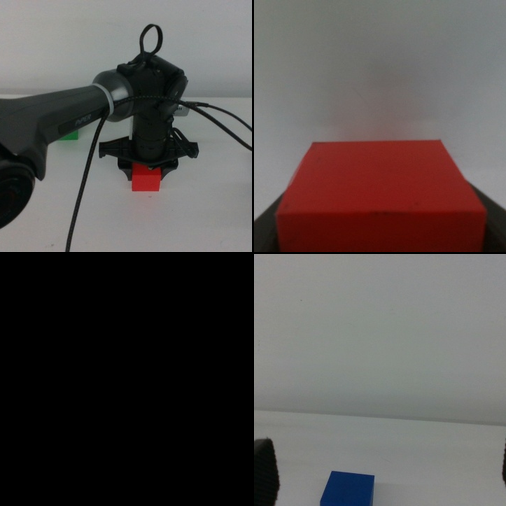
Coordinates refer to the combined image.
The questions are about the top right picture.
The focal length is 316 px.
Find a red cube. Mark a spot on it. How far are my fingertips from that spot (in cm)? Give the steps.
Where the fingertips would meet: pixel (376, 203), depth ~ 11.9 cm
Red cube: pixel (380, 197), depth ~ 8.4 cm
Ahead = object depth - fingertip depth = 8.4 - 11.9 = -3.5 cm
Right of the fingertips ~ 0.0 cm
Down from the fingertips ~ -1.0 cm
Total distance = sqrt(ahead**2 + right**2 + down**2) = sqrt((-3.5)**2 + 0.0**2 + (-1.0)**2) = 3.6 cm
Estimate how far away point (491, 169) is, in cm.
14.9
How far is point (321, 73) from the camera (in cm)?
13.9
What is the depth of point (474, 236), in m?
0.085
